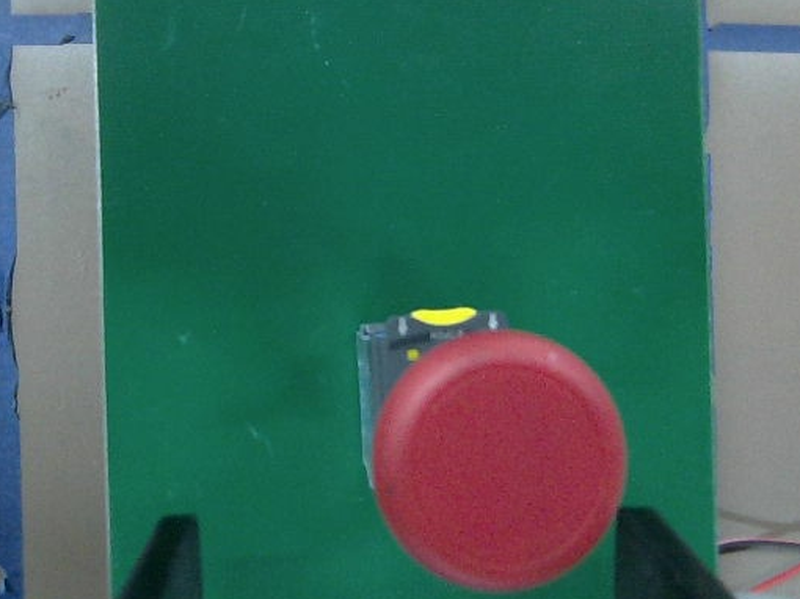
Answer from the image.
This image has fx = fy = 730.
Q1. With depth held fixed, what translation aligns the gripper with the red cap in centimetres? Leave out the unit. Count left and up as positive.
A1. (-1.6, +2.5)

